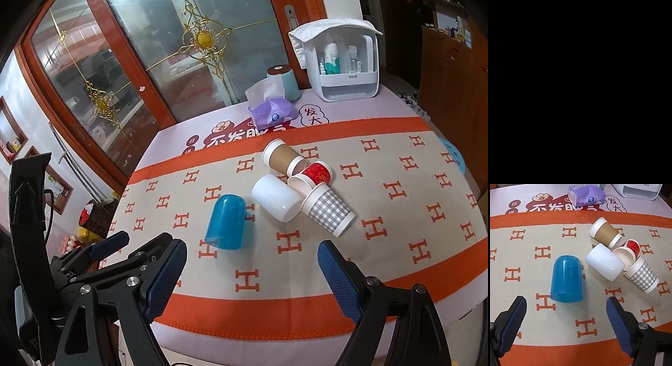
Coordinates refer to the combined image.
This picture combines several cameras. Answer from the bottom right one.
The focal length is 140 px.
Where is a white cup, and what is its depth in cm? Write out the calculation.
Position in the image: (604, 265)
Edge pixels: (591, 250), (619, 274)
Size in the image = √((619 − 591)² + (274 − 250)²) = 37 px
Real size ≈ 9.4 cm
Distance = focal length × real size ÷ size in the image = 140 × 9.4 ÷ 37 = 35.6 cm
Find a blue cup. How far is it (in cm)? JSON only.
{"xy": [566, 280], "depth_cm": 31.0}
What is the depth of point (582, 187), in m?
0.522
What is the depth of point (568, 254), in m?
0.419
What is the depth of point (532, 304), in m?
0.330
